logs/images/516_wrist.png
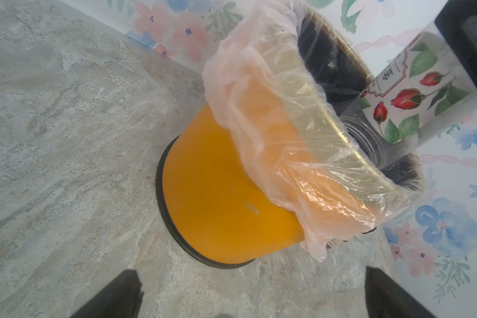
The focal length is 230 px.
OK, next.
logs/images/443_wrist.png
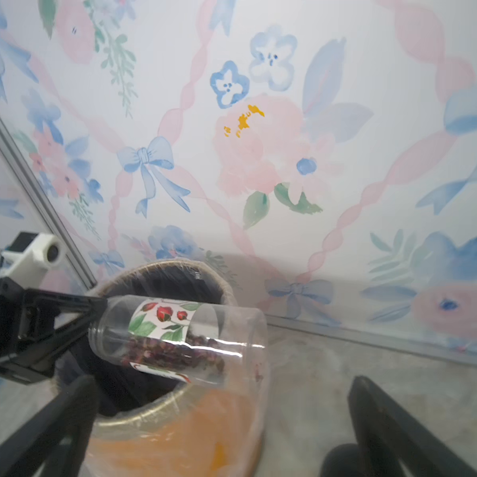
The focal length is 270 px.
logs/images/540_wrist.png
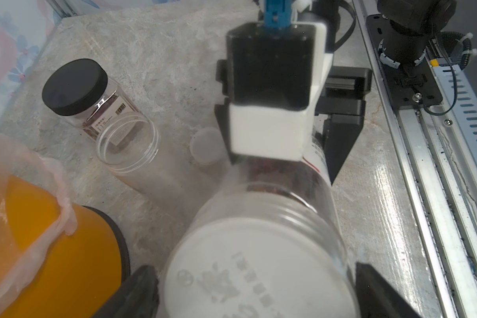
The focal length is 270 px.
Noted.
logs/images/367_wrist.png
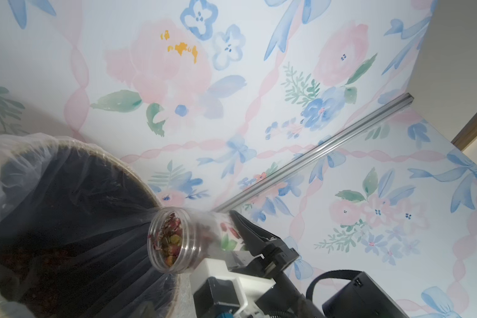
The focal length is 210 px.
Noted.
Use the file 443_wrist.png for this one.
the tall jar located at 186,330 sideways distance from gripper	1.4 inches to the left
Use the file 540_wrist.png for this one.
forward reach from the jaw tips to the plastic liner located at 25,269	2.7 inches
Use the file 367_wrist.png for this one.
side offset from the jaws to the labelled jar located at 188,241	1.5 inches to the left
